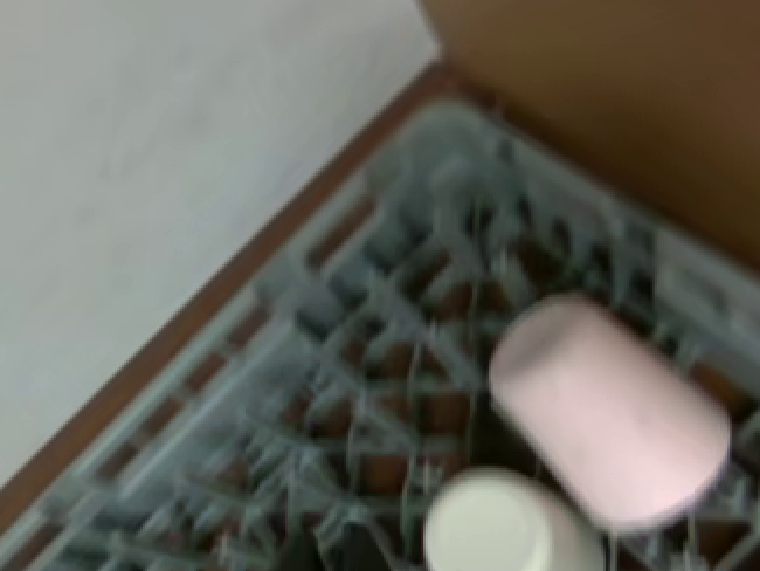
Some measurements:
Does the right half of the photo contain more or less of the white cup @ (x=515, y=558) than the left half?
More.

Treated as a south-up map, would the pale pink cup @ (x=625, y=429) lie to the north of the white cup @ (x=515, y=558)?
No.

